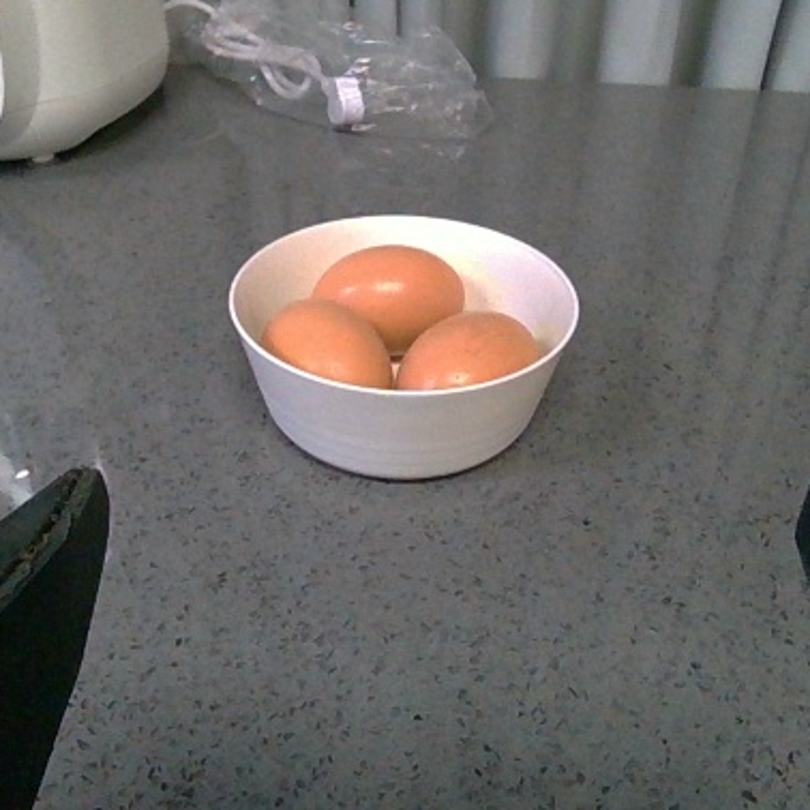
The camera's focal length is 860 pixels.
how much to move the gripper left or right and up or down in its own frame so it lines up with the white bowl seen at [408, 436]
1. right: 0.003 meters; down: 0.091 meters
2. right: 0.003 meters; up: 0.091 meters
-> 1
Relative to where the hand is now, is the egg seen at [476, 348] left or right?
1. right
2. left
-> 1
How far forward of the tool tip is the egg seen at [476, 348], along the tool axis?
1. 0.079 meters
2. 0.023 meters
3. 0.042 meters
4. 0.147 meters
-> 4
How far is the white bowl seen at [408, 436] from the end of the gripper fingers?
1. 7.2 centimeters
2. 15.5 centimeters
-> 2
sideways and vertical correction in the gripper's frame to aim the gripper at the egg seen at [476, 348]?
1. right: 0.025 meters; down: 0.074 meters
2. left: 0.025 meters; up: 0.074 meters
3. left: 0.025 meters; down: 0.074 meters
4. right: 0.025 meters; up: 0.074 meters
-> 1
